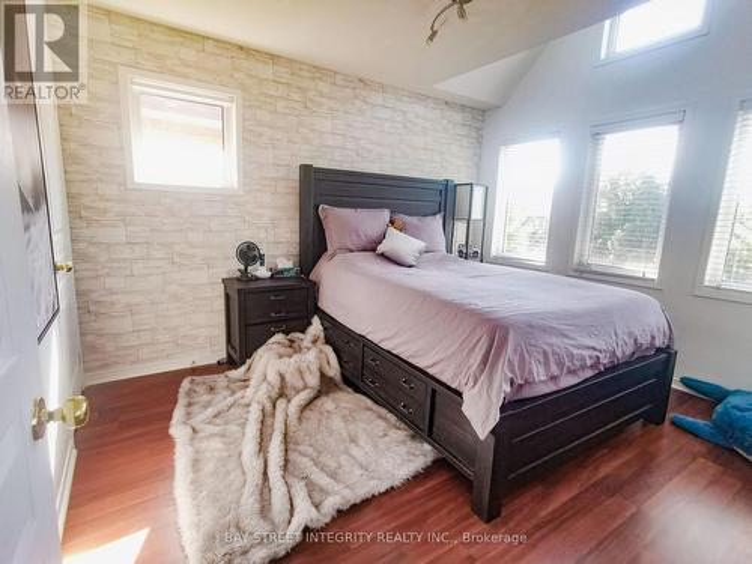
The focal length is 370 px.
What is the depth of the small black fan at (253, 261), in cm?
287.5
